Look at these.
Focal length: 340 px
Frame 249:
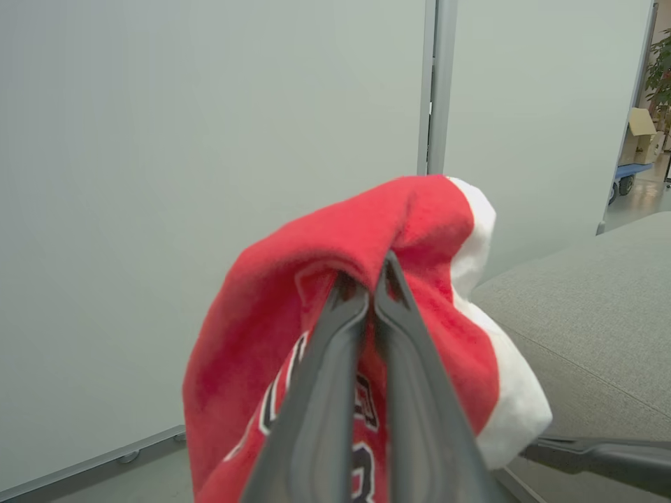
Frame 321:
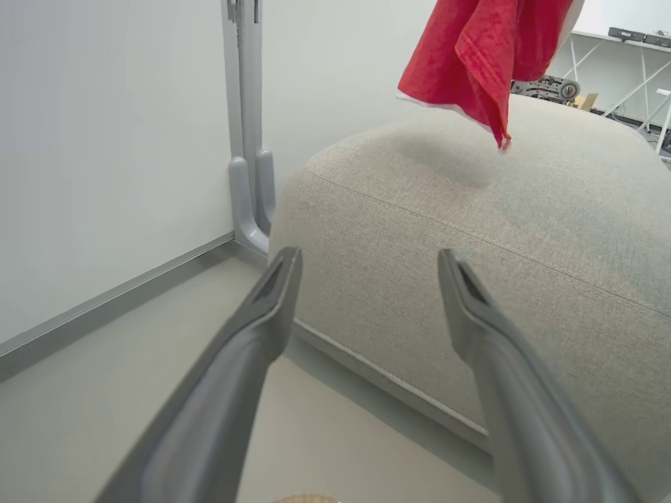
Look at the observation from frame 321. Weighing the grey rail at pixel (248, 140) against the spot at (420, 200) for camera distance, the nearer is the spot at (420, 200).
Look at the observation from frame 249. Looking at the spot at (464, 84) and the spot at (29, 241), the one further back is the spot at (464, 84).
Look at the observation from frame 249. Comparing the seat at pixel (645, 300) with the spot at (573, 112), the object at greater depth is the spot at (573, 112).
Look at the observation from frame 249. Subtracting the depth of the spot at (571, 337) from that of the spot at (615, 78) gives 57.7 cm.
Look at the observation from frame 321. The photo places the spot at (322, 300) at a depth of 44.1 cm.
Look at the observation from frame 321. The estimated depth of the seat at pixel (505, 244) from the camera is 31.8 cm.
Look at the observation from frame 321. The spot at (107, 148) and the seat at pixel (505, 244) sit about 51.3 cm from each other.
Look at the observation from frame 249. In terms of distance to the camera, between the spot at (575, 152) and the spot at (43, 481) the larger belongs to the spot at (575, 152).
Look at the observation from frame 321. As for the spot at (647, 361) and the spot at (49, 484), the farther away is the spot at (49, 484).
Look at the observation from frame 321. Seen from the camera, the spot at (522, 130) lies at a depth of 55.6 cm.
